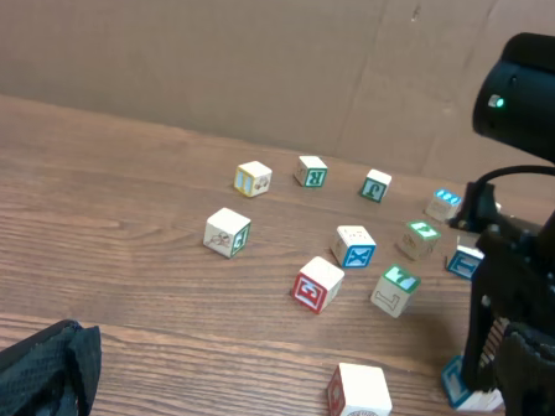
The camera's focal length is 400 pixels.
[request] The block at x=358, y=394 is on the left or the right of the end effector?
a: left b: right
[reply] b: right
[request] Is the pale wooden cube at x=253, y=172 positioned less than 70 centimetres from the arm's fingertips?
a: Yes b: No
[reply] a: Yes
[request] How far do the arm's fingertips sit from the green-lettered cube at x=311, y=170?
a: 177 centimetres b: 361 centimetres c: 87 centimetres d: 43 centimetres
[reply] d: 43 centimetres
